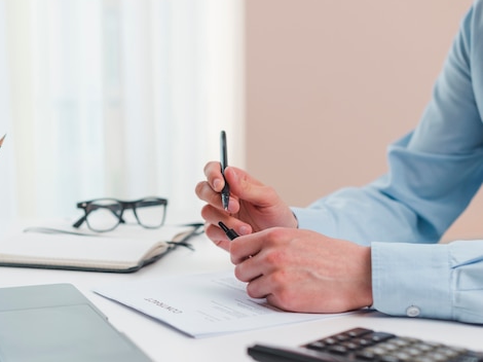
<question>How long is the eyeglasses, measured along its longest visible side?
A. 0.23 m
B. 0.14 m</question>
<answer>B.</answer>
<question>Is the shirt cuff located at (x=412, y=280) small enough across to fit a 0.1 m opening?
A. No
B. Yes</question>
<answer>B.</answer>
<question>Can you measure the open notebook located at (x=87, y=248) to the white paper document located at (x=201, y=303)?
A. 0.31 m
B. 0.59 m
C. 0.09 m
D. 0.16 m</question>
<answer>A.</answer>
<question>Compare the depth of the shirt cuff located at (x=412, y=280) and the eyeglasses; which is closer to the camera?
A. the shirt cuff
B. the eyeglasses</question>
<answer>A.</answer>
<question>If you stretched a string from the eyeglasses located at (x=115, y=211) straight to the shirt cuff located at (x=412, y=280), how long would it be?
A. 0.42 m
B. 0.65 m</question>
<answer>B.</answer>
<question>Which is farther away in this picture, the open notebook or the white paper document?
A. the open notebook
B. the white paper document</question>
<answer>A.</answer>
